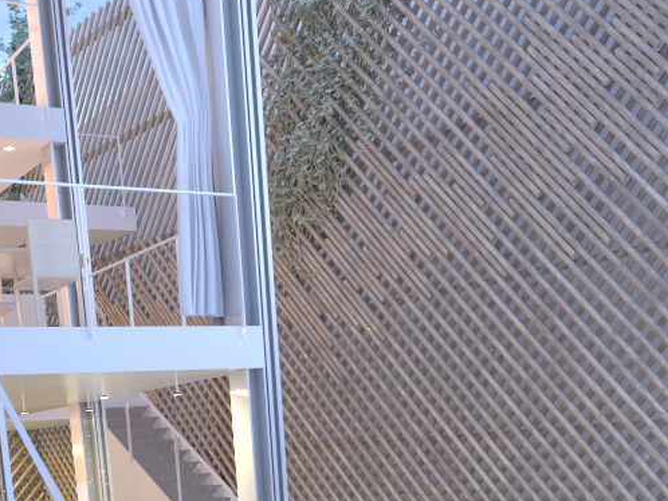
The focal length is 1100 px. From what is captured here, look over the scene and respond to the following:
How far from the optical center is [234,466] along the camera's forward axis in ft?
25.5

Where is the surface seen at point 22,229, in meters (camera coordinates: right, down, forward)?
(-2.22, -0.14, 8.39)

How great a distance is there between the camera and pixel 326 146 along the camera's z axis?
689 centimetres

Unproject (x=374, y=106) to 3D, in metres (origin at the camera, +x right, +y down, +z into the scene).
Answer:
(0.22, -0.72, 6.82)

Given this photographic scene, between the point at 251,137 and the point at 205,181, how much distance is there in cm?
24

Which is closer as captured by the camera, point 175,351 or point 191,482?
point 175,351

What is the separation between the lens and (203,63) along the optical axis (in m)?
4.89

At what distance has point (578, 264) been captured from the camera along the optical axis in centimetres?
572

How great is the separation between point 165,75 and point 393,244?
2.17m

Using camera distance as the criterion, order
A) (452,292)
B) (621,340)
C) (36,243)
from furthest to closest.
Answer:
(452,292)
(621,340)
(36,243)

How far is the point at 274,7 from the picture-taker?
737 centimetres

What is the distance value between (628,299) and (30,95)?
627cm

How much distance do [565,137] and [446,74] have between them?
879mm

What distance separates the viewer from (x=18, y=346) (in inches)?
161

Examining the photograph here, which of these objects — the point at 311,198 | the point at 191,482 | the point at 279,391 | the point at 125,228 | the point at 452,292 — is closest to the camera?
the point at 279,391

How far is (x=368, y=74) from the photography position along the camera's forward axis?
696 cm

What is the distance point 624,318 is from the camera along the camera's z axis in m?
5.42

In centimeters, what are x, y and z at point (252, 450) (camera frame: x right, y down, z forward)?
(-33, 78, 457)

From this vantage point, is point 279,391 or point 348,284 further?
point 348,284

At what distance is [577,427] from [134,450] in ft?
11.4

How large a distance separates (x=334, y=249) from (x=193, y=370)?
8.44 ft

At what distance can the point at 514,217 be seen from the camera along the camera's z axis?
6.01 metres

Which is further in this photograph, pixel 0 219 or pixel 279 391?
pixel 0 219
